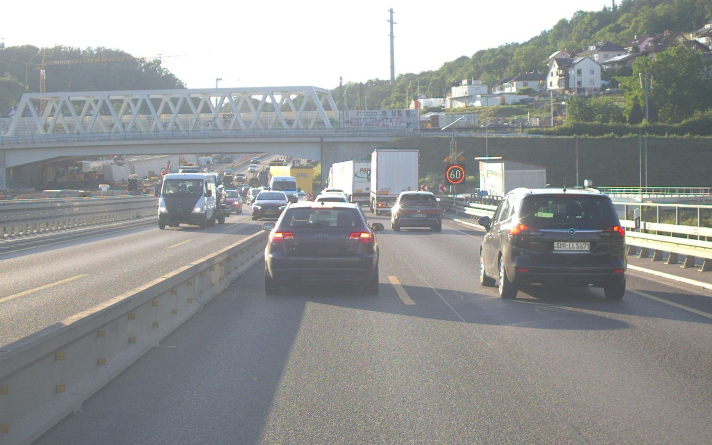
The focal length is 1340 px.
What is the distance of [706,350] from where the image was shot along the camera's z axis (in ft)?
43.7

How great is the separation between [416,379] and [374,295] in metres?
8.87

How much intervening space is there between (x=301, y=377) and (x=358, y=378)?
480mm

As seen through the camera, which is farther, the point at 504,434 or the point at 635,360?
the point at 635,360

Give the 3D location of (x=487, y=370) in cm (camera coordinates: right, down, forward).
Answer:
(115, 129, 1169)

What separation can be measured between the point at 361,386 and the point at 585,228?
8.54 m

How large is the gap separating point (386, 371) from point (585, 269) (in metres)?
7.51

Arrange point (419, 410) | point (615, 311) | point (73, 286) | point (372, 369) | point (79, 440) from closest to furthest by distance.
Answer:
point (79, 440) < point (419, 410) < point (372, 369) < point (615, 311) < point (73, 286)

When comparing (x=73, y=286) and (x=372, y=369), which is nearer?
(x=372, y=369)

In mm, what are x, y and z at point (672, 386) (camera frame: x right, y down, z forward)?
(2550, 1311, 10803)

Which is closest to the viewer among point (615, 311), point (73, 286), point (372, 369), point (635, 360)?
point (372, 369)

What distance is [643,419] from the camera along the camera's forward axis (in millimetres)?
9243

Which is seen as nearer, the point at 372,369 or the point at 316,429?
the point at 316,429

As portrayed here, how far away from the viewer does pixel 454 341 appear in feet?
46.0

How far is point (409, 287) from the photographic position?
21.7 m

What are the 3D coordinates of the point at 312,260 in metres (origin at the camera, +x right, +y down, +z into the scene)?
(-0.62, 0.52, 18.80)

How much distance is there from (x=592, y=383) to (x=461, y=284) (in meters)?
11.9

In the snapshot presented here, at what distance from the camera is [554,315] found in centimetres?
1713

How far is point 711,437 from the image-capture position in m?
8.52

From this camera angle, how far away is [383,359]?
1249cm

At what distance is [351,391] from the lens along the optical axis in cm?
1037

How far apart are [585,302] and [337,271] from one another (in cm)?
357

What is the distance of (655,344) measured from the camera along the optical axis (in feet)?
45.4
